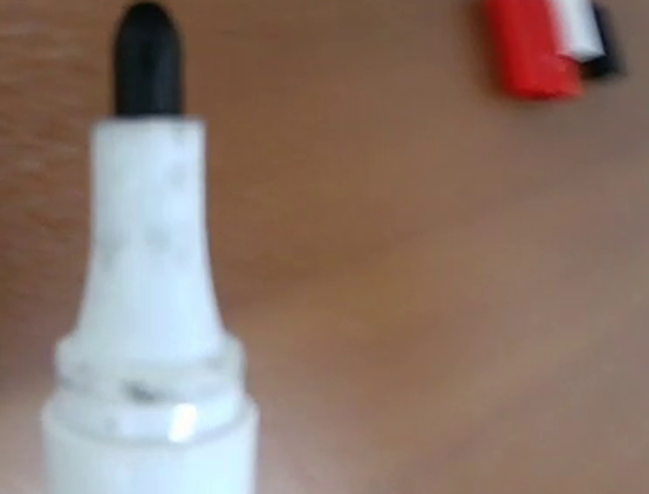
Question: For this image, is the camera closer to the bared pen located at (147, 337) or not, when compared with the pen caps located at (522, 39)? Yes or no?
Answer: Yes

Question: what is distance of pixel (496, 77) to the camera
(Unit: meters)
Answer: 0.251 m

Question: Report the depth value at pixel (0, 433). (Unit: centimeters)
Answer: 15.9 cm

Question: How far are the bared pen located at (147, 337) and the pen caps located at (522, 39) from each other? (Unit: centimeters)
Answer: 22.4 cm

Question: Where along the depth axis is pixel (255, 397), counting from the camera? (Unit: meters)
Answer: 0.195 m

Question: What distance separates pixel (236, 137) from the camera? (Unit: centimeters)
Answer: 19.6 cm

